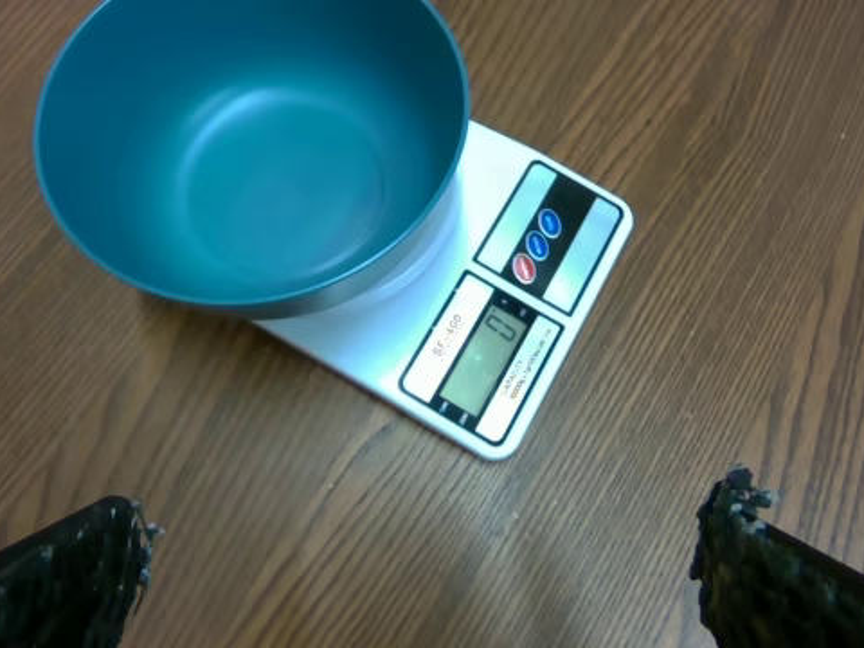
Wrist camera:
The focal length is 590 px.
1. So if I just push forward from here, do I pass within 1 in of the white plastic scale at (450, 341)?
No
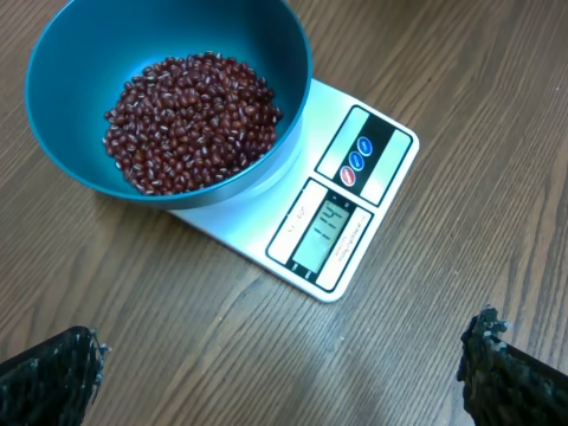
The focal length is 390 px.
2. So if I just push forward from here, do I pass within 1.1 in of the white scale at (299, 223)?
No
